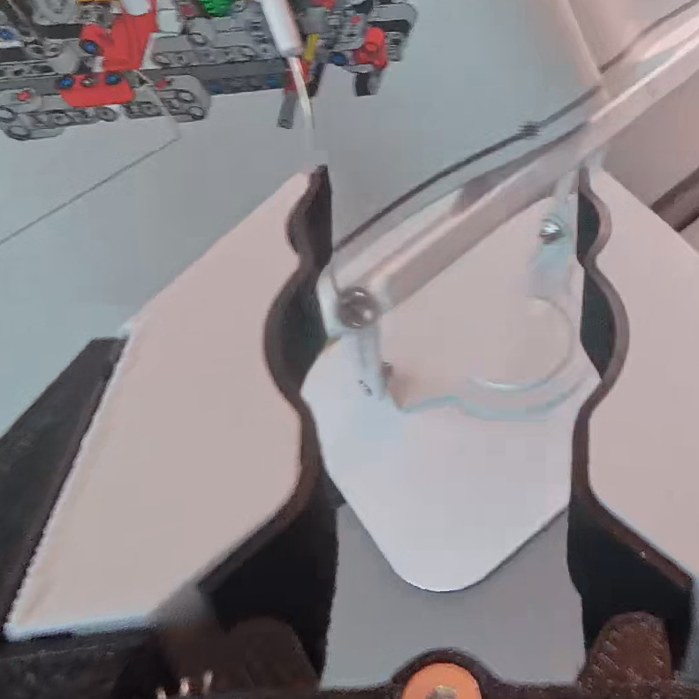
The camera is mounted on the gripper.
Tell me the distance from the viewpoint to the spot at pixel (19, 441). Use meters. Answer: ~0.088 meters
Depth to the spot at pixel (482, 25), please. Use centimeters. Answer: ~19.2 centimeters
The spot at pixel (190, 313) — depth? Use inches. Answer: ~4.0 inches
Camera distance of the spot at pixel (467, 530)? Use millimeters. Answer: ~325 millimeters
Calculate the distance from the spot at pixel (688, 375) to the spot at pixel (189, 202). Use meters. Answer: ~0.143 meters
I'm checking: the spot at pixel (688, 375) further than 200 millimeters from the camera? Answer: nope
